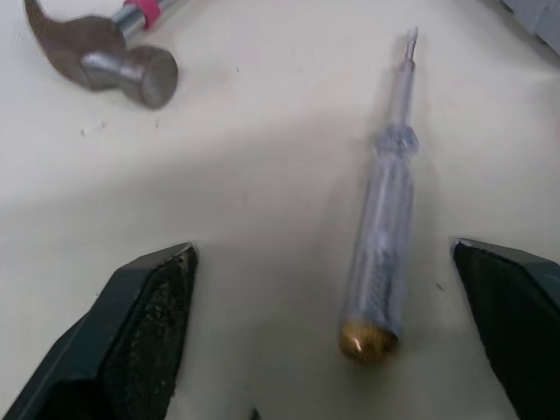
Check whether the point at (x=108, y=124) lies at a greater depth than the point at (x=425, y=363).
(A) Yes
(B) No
A
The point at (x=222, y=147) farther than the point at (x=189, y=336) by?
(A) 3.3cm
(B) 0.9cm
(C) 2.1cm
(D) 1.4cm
A
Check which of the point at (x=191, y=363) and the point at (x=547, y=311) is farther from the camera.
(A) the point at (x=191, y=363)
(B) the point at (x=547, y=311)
A
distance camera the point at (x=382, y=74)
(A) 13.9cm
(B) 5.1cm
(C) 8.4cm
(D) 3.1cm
A
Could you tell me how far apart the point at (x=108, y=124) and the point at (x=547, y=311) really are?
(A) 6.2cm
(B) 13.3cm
B
